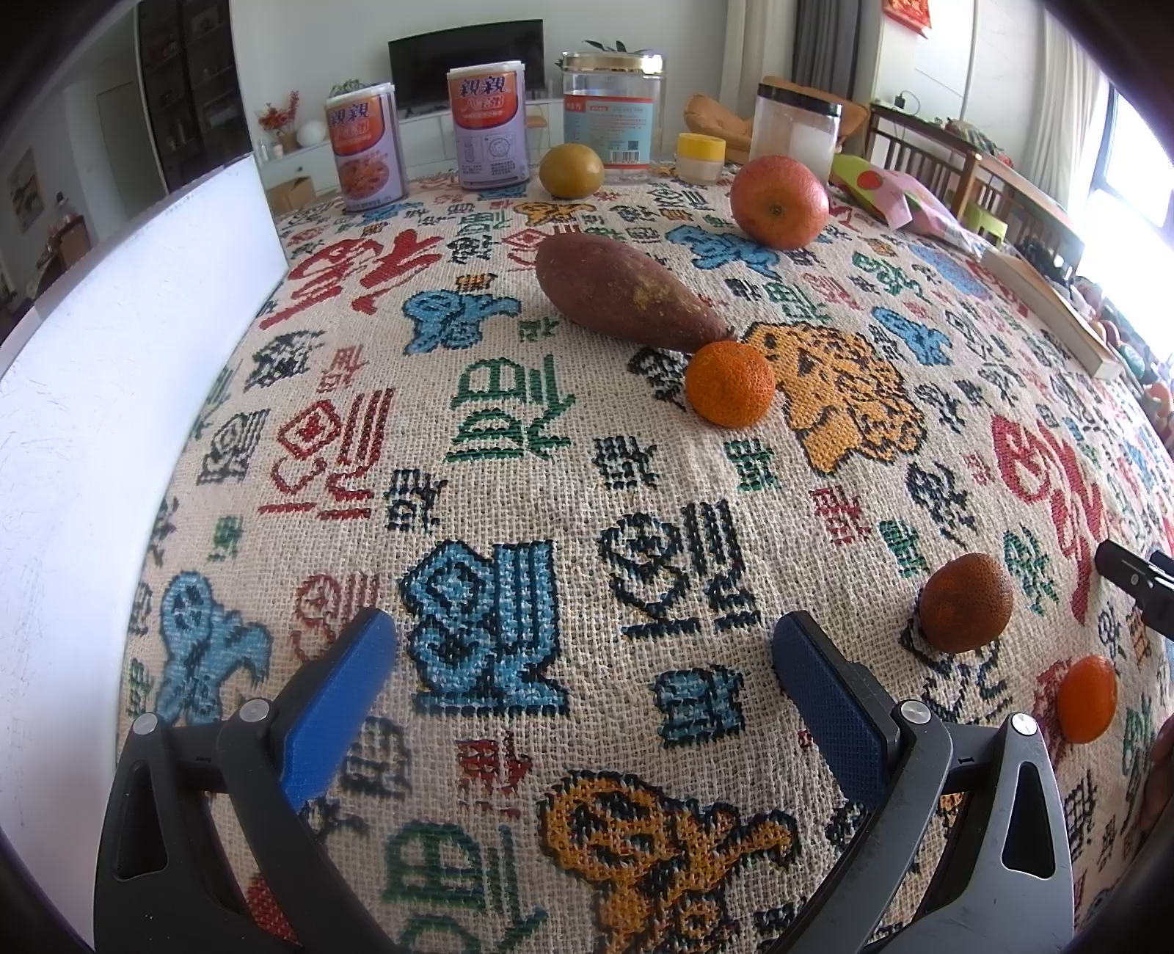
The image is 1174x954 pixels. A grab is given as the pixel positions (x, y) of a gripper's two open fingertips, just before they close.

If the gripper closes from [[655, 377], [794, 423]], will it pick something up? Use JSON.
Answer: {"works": true}

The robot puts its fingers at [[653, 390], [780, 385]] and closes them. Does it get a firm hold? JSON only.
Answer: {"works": true}

